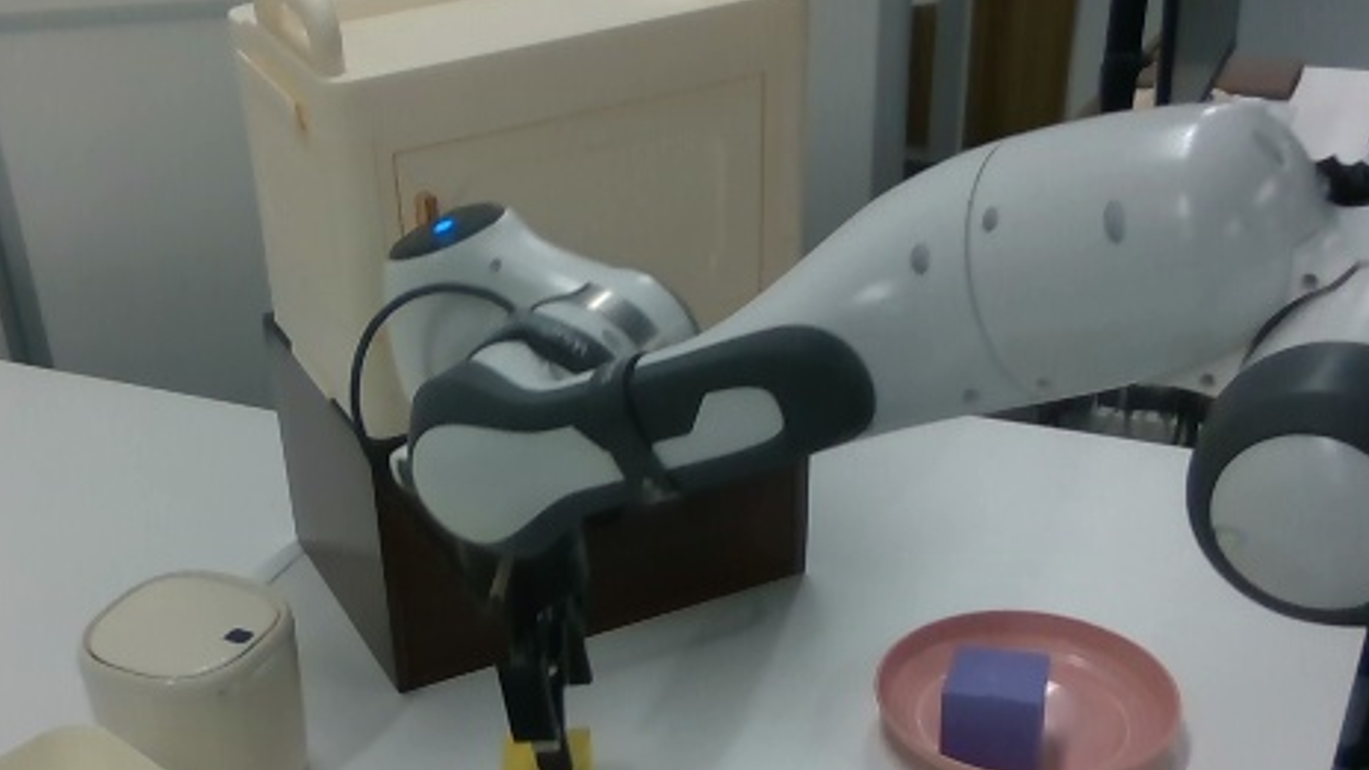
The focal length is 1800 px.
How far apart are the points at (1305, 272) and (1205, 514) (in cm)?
10.0
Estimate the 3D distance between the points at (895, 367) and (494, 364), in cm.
20.8
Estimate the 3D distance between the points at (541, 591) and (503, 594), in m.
0.023
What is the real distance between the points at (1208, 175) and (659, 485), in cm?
26.6
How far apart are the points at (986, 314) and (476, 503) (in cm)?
26.1
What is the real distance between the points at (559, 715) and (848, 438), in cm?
35.2
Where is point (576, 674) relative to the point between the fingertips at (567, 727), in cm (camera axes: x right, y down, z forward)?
0.8, -3.2, 3.0
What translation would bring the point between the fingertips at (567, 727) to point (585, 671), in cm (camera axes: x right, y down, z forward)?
1.3, -3.4, 2.8
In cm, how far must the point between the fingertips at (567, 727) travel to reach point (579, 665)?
4.7
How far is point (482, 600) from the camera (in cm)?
106.6
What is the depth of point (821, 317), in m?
0.748
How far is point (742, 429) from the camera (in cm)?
77.8
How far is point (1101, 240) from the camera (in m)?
0.677
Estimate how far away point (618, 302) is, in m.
0.912
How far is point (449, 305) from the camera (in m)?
0.945
